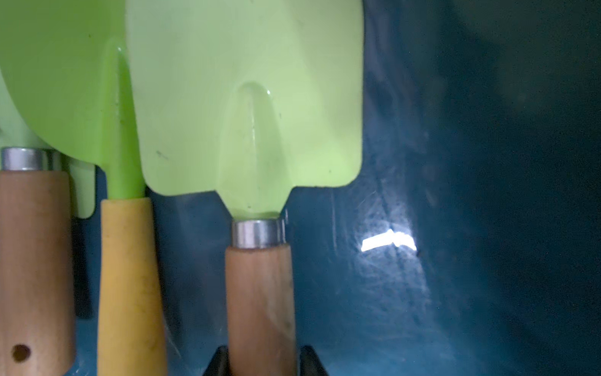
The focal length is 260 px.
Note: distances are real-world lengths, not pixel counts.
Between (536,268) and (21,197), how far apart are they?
6.99 inches

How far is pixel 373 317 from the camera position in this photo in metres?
0.105

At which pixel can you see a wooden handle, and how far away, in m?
[30,248], 0.081 m

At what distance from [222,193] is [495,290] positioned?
0.099 m

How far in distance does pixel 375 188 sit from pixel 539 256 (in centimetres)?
5.5

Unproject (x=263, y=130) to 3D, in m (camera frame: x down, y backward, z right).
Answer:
(-0.017, -0.080, -0.012)

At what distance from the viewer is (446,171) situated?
0.087 meters

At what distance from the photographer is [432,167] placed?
3.42 inches

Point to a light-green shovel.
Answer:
[247, 101]

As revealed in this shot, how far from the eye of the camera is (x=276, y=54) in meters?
0.078

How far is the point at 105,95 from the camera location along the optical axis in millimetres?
84

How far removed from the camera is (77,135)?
0.085 meters

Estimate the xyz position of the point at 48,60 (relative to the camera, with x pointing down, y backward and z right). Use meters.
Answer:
(-0.039, -0.075, -0.083)

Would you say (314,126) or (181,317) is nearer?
(314,126)

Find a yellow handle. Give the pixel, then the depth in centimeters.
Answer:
[129, 288], 8.4 centimeters

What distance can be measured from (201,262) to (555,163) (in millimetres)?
124

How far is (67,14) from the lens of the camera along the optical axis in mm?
74

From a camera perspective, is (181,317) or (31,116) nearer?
(31,116)

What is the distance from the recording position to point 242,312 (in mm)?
81

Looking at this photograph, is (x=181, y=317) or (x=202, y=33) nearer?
(x=202, y=33)
